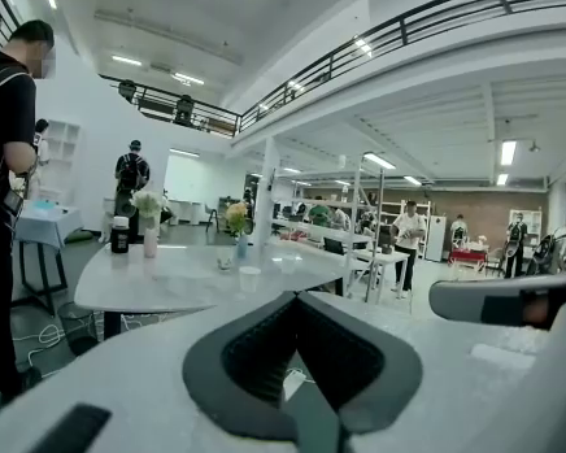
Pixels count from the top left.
Ranking point [419, 126] and point [161, 59] by distance from the camera, which comes out farther?
Answer: point [161, 59]
How far away does point [130, 97] sit from the point where this was shot? Report lengths in feet.
Answer: roughly 11.8 ft
Guess how far point [192, 248] is from the lens. Report lengths in feet.
Answer: roughly 3.5 ft
If I drew a straight line from point [383, 33] to point [391, 273], how long would it be? Report lengths in feet.
Answer: roughly 14.7 ft
how far away is point [383, 33] from the camera in this shot
Report lengths in feet.
Answer: roughly 5.7 ft
What's the distance from my viewpoint to point [410, 292]? Report lengths in feet.
Answer: roughly 10.1 ft
What depth does the camera see point [391, 273] at? Report lengths in feet.
Answer: roughly 13.0 ft
Based on this photo, what's the distance between point [419, 126] and point [130, 97]? Report lengths in feet.
Answer: roughly 21.2 ft
